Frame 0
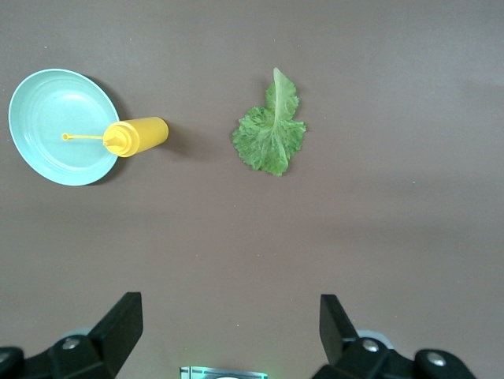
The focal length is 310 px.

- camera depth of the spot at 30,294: 26 inches.
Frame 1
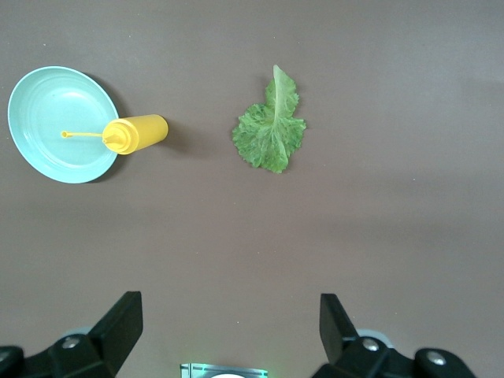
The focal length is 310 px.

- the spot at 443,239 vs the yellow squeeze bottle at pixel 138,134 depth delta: 6 inches.
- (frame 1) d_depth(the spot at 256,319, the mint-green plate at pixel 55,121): 4 inches.
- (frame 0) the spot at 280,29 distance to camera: 19 inches.
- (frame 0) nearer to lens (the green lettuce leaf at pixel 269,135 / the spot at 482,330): The green lettuce leaf at pixel 269,135.
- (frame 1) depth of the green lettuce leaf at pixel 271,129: 20 inches.
